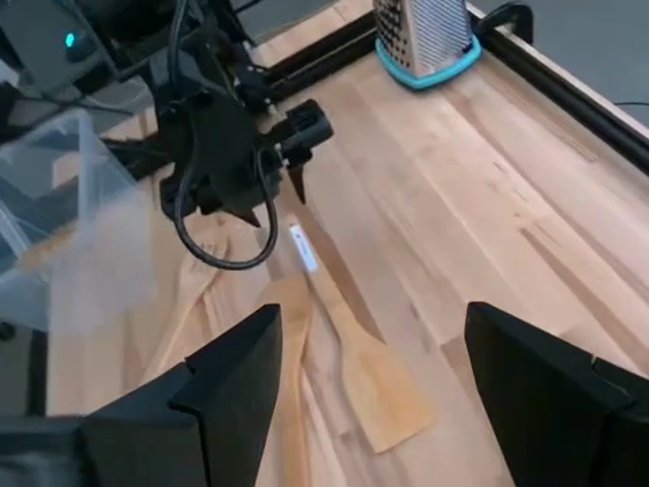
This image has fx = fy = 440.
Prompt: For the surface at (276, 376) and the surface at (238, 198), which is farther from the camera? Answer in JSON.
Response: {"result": "surface at (238, 198)"}

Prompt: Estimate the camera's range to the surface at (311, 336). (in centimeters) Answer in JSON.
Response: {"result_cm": 47.3}

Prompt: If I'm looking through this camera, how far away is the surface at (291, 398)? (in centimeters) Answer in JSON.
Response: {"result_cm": 44.2}

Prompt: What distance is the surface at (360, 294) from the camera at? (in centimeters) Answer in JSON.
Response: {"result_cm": 47.9}

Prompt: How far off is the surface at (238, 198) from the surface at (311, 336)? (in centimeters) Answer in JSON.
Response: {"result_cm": 17.9}

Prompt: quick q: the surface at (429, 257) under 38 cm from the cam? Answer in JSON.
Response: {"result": false}

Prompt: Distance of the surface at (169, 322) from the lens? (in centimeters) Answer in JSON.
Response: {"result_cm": 54.4}

